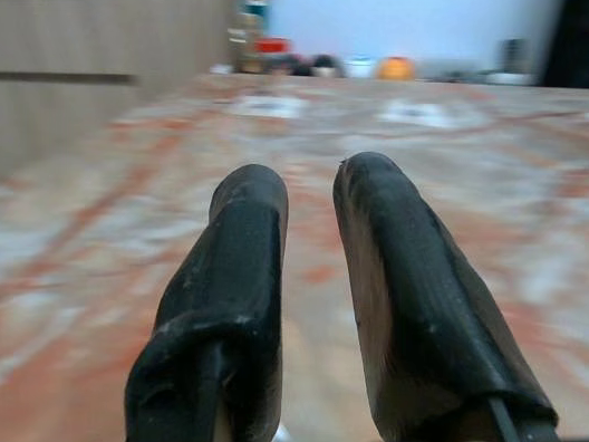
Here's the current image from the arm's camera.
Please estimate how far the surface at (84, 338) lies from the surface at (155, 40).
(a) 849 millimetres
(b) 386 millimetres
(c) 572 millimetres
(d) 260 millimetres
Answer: (a)
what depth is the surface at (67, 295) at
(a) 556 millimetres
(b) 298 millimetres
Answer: (b)
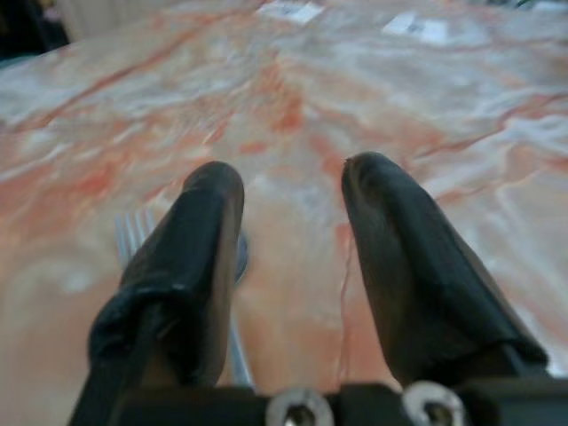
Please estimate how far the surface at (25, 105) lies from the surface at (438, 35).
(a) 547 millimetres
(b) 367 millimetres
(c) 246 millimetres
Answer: (a)
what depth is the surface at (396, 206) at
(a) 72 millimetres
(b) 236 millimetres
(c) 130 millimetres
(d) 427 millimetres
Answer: (a)
